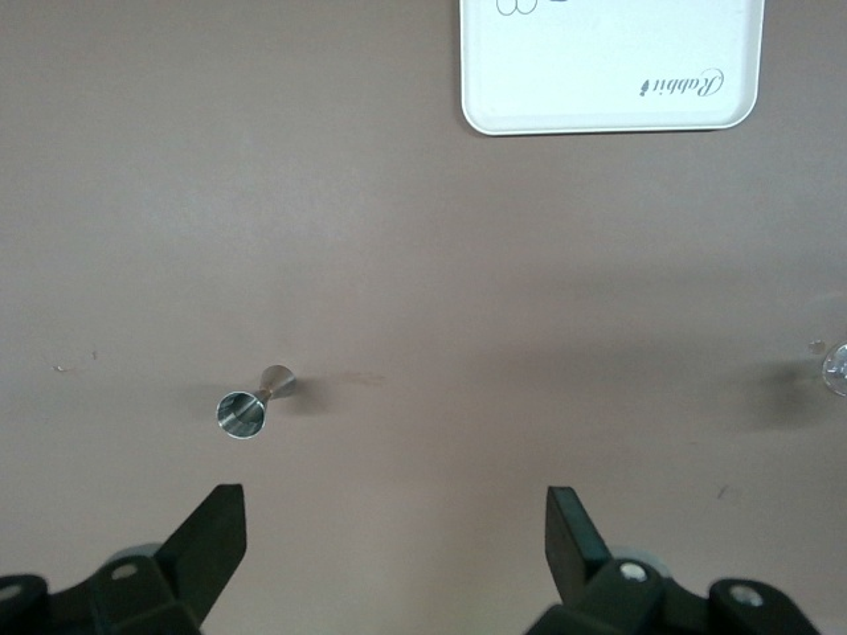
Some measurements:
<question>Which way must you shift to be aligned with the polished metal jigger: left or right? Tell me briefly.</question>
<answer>Left, as far as I can tell.</answer>
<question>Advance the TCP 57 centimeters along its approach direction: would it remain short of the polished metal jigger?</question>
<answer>No</answer>
